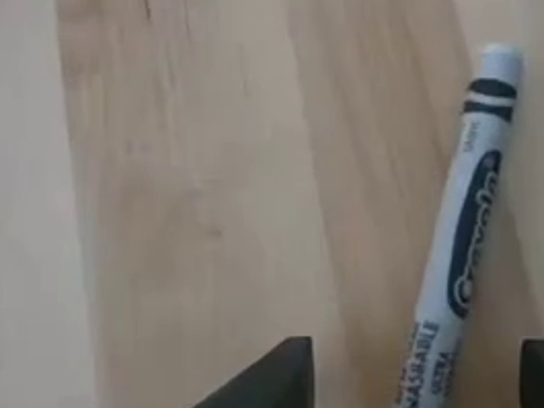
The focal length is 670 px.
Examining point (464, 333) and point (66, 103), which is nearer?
point (464, 333)

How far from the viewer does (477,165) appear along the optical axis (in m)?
0.11

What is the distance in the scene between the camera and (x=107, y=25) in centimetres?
13.3

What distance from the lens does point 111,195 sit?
0.12 meters

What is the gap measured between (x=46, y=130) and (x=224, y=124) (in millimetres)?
33

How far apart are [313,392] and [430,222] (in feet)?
0.12

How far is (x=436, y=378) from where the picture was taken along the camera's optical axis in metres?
0.10

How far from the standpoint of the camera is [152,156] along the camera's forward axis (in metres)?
0.12

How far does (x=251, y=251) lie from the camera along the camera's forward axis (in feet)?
0.39

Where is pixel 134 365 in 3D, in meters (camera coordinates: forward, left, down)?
(0.116, 0.023, 0.028)

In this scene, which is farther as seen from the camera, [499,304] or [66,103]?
[66,103]

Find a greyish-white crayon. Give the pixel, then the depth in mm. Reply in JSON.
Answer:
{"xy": [446, 310], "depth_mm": 103}

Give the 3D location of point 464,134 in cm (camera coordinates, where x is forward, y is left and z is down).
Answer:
(11.1, -3.3, -1.2)

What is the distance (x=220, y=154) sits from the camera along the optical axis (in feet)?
0.40

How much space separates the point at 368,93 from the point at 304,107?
1.2 cm

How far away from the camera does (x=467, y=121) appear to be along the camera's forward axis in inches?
4.38

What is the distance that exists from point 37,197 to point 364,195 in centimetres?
5.9
